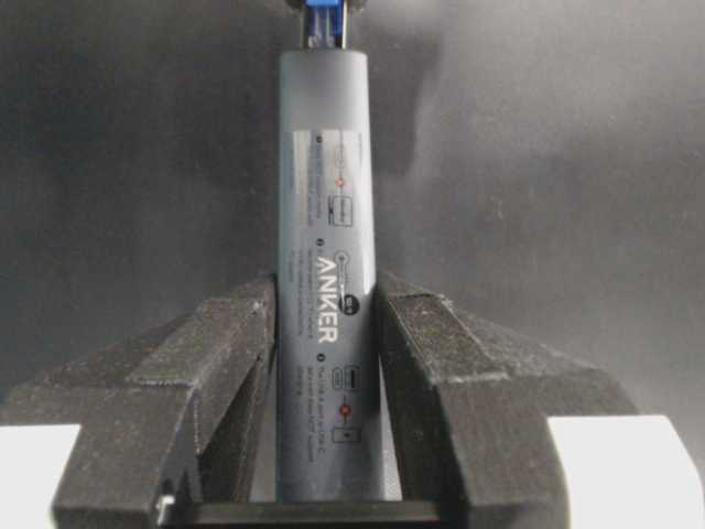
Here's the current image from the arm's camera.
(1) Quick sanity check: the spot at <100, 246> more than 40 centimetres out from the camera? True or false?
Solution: false
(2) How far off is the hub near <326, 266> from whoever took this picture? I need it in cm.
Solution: 14.7 centimetres
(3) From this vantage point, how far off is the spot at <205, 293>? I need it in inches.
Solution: 7.4 inches
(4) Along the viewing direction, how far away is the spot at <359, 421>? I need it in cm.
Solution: 14.2 centimetres
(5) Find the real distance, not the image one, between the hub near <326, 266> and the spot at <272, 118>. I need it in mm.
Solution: 58 millimetres
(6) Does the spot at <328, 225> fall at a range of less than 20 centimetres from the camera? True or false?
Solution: true
